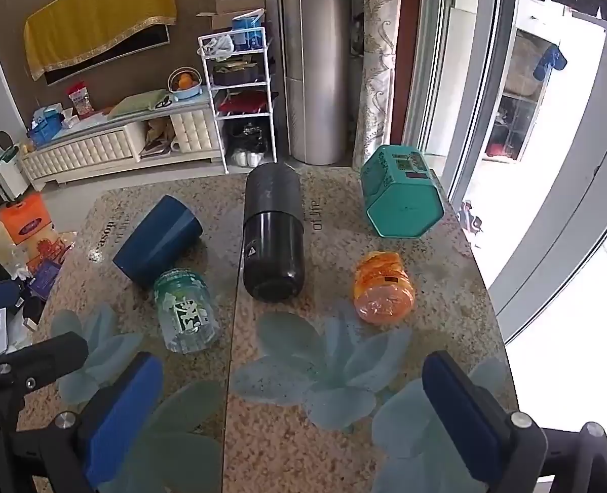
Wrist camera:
pixel (171,80) depth from viewpoint = 1.58 meters.
pixel (173,488) depth = 0.22 meters.
pixel (173,488) ↔ pixel (454,459) distance = 0.29 meters.
pixel (270,46) distance from pixel (171,80) = 0.65 meters.
pixel (270,46) depth = 1.39 meters.
distant one of pixel (454,459), pixel (261,154) = Pixel (261,154).
camera range to pixel (88,196) = 1.79 meters.
depth to pixel (326,27) = 1.21 meters.
